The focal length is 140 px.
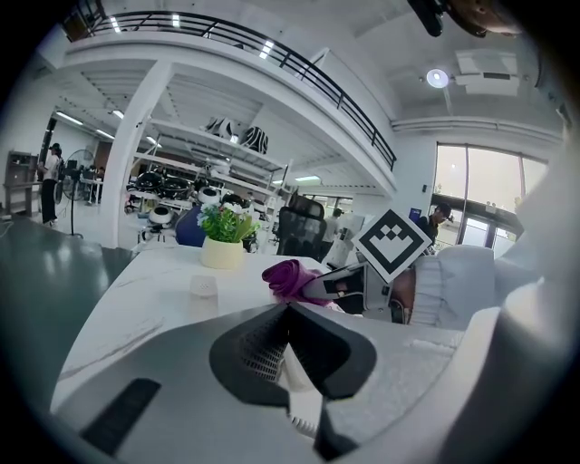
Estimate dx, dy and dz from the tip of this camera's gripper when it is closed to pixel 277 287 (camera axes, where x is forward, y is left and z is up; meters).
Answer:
(0.105, 0.025, -0.036)

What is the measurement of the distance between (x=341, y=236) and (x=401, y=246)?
4219 mm

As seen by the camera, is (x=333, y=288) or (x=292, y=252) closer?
(x=333, y=288)

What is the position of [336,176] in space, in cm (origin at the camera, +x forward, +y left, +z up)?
(395.3, -151.0, 178.3)

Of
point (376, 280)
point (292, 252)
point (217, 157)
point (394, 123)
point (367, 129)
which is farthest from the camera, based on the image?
point (394, 123)

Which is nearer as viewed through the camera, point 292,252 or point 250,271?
point 250,271

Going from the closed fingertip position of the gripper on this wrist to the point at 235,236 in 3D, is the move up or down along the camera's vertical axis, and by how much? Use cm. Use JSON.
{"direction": "up", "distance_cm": 4.3}

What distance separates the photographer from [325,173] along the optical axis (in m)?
3.99

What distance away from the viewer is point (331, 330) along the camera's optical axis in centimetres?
6.9

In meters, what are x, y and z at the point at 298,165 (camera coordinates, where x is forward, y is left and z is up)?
(4.007, -0.328, 2.126)

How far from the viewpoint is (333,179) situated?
14.108ft

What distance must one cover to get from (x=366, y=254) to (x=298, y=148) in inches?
141.27

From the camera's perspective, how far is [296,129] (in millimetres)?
2285

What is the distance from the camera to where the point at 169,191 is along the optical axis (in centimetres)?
118.5

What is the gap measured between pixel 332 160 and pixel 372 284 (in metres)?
3.43

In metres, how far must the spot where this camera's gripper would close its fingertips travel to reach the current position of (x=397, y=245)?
0.12

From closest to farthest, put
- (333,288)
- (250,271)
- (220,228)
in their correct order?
(333,288) < (220,228) < (250,271)

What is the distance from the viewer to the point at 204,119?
7.713ft

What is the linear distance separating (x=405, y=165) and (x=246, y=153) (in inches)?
168.42

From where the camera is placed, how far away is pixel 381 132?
2801mm

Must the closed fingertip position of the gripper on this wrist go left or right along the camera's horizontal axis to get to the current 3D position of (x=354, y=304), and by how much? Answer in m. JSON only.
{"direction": "right", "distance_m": 0.089}

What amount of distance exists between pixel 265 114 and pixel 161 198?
86.43 inches

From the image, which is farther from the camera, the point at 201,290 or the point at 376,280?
the point at 201,290

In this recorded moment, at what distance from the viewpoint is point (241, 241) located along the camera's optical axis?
0.41 m

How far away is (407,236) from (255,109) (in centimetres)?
293.4

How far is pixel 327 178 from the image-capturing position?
14.143 ft

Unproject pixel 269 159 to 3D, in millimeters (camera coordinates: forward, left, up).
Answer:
(1672, 243, 970)
